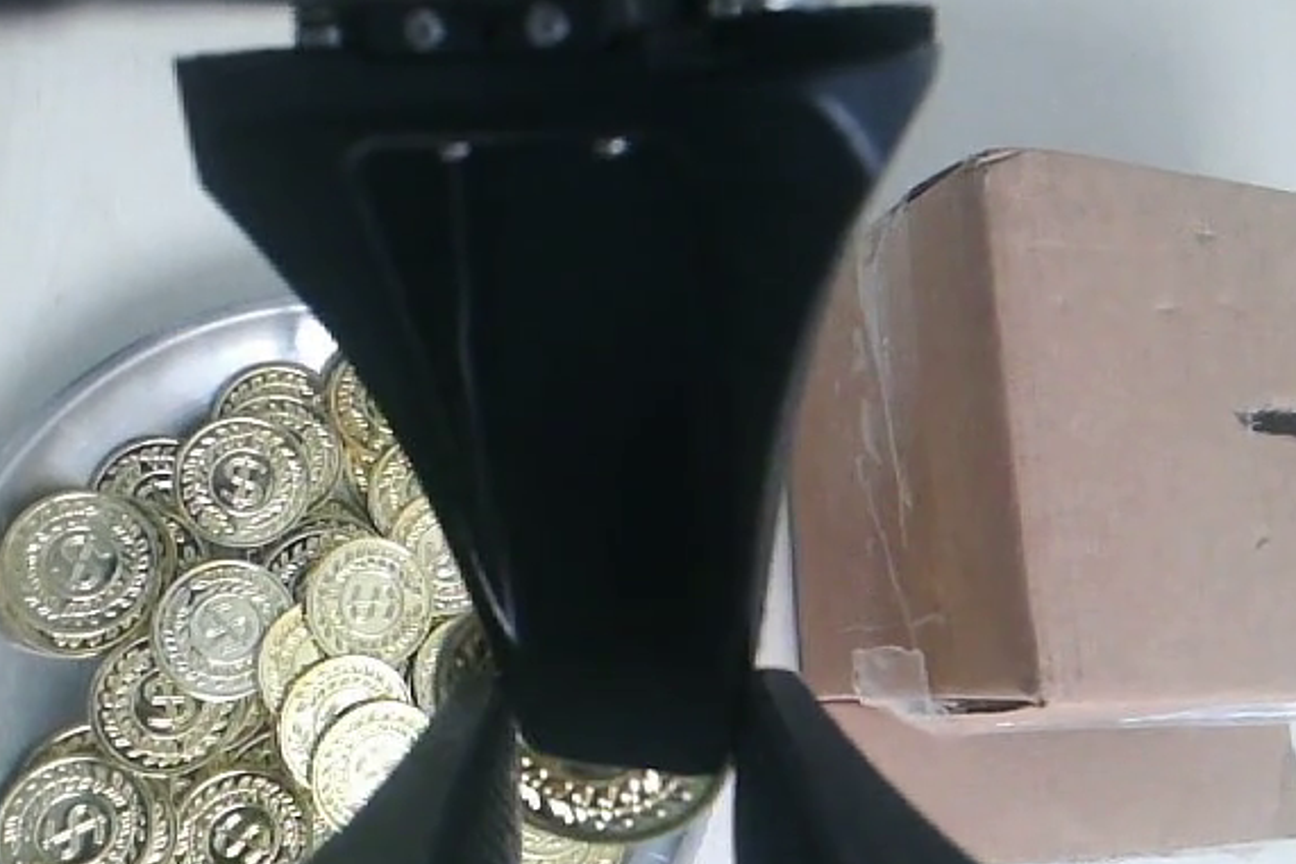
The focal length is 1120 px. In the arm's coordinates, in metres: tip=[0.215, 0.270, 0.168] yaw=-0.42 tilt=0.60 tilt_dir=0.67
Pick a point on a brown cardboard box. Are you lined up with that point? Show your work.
Brown cardboard box: at (1052, 534)
Going straight down, the gripper lands at: (624, 758)
Offset right in the picture ≈ 0.139 m
Offset up in the picture ≈ 0.038 m
Picture right, in the arm's axes = (cos(yaw), sin(yaw)) = (cos(-0.42), sin(-0.42)) = (0.913, -0.408)
Picture up, in the arm's axes = (-sin(yaw), cos(yaw)) = (0.408, 0.913)
Move = offset right × picture right + offset up × picture up = 0.139 × (0.913, -0.408) + 0.038 × (0.408, 0.913) = (0.142, -0.022) m
Target = tip + move = (0.215, 0.270) + (0.142, -0.022) = (0.357, 0.248) m
Length of the move = √(0.142² + (-0.022)²) = 0.144 m
Lined up (within 0.02 m)? 0.144 ≥ 0.02, so no
